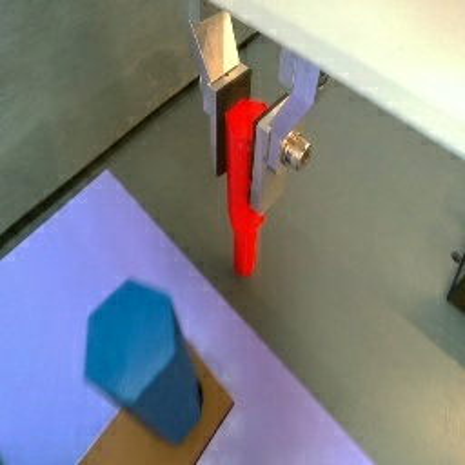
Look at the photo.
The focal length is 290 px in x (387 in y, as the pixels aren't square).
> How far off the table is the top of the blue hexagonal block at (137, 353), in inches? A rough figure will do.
Its top is 5 in up.
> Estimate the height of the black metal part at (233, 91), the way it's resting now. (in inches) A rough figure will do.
I'd say 4 in.
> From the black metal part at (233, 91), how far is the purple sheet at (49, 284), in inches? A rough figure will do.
approx 5 in
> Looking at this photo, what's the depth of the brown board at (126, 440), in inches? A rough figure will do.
Depth: 4 in.
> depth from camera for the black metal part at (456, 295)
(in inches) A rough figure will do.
I'd say 7 in.
